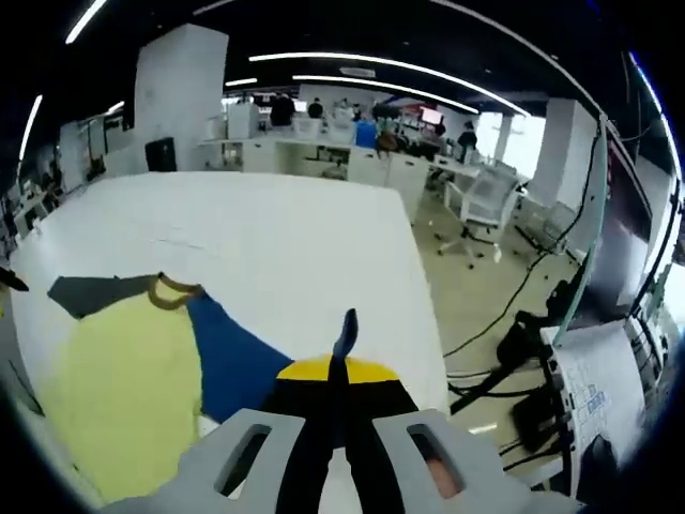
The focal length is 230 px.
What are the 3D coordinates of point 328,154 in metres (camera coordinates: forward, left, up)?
(4.408, 0.234, 2.146)

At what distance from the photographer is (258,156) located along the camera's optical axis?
2113mm

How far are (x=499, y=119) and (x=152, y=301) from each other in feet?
22.062

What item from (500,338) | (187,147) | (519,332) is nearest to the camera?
(519,332)

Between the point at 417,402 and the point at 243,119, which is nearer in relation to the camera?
the point at 417,402

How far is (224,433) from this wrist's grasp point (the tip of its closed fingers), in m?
0.094

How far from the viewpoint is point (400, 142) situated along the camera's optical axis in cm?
203.8

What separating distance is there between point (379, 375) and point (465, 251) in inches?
95.32

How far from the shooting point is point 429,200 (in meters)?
3.236

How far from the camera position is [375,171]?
2096 mm

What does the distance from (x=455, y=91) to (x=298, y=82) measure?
4240 mm

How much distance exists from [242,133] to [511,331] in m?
2.950

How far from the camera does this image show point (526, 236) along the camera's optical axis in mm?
2572

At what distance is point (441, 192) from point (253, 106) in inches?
120.54

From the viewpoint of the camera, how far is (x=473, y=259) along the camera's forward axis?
199.8cm

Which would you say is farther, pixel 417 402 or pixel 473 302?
pixel 473 302

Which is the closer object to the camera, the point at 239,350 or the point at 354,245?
the point at 239,350

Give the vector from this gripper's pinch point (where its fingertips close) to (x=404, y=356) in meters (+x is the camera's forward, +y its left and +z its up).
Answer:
(0.173, -0.083, -0.089)

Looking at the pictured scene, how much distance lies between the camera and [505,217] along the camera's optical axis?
1698 millimetres

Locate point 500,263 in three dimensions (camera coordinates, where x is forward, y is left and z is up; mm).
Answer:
(2011, -1742, -71)

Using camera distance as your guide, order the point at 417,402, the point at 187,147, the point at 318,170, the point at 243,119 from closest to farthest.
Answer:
the point at 417,402, the point at 243,119, the point at 187,147, the point at 318,170

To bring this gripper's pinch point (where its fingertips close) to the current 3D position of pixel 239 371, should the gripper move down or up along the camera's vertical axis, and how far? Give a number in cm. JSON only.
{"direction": "down", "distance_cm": 9.4}

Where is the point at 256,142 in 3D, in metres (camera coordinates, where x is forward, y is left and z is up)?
(2.041, 0.863, 1.192)

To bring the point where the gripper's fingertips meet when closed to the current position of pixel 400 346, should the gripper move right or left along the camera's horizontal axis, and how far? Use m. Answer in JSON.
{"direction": "right", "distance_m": 0.081}

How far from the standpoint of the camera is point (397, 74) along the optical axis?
4.285m

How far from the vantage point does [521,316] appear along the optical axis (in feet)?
3.301

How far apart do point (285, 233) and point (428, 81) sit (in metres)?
6.326
